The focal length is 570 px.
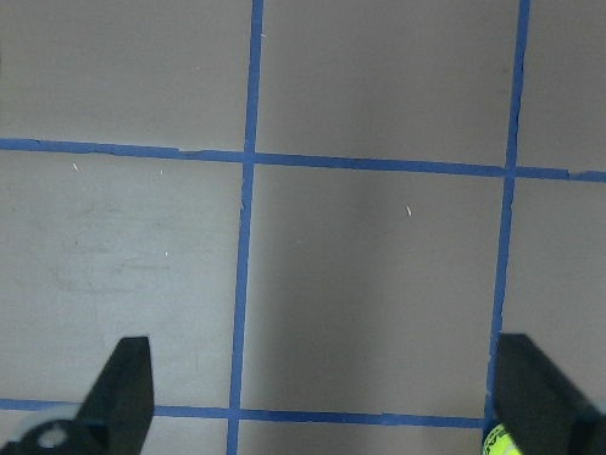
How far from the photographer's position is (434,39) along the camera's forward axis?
1.680ft

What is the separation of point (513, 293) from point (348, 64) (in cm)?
26.1

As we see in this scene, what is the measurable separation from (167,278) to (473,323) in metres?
0.286

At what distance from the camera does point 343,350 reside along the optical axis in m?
0.534

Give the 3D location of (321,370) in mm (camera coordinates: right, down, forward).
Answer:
(17, 132, 534)

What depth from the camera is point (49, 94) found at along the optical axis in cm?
49.2

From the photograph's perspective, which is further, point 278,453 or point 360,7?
point 278,453

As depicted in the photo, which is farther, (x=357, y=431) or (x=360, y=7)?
(x=357, y=431)

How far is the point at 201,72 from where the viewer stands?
50.0cm

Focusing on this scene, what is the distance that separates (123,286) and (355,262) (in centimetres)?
21.2

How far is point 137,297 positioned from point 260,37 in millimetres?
259

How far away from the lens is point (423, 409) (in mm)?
545

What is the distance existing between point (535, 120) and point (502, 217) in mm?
94

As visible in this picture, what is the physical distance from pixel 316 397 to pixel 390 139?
247 mm

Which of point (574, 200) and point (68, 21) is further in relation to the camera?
point (574, 200)

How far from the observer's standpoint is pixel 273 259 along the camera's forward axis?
521mm

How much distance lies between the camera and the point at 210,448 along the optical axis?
53.4cm

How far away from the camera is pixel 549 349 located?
54.9 cm

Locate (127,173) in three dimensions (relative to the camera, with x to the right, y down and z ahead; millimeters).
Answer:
(-157, -48, 504)

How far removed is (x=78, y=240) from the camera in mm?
506

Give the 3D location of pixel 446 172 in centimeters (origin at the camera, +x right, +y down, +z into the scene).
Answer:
(13.1, -5.0, 52.5)
